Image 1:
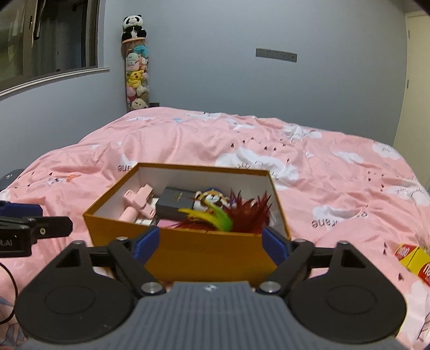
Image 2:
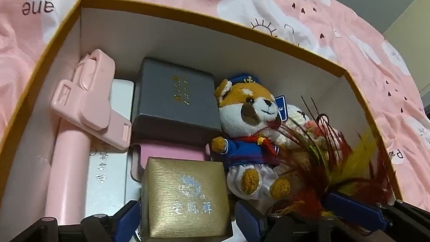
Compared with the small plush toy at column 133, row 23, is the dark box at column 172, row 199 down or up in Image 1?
Down.
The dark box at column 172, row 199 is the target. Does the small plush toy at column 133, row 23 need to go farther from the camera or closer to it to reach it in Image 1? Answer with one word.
Closer.
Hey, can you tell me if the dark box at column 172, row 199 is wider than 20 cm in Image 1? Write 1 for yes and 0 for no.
0
